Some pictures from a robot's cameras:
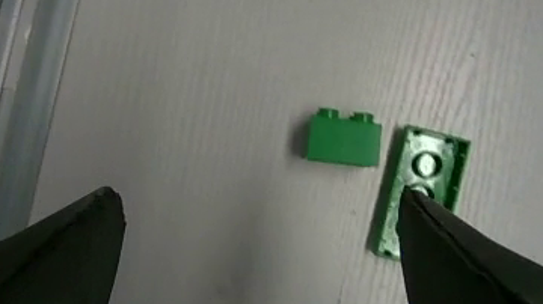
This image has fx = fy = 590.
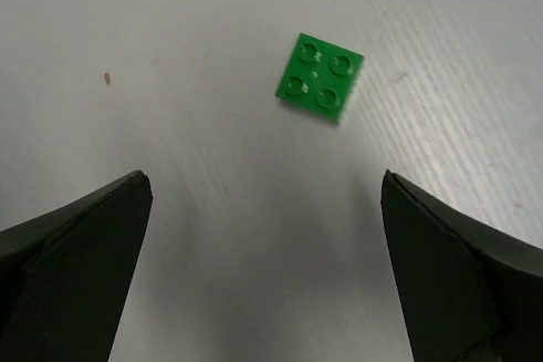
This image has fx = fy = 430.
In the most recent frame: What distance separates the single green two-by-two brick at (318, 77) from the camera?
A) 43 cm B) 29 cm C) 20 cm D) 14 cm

C

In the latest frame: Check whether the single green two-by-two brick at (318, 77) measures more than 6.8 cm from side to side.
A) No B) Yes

A

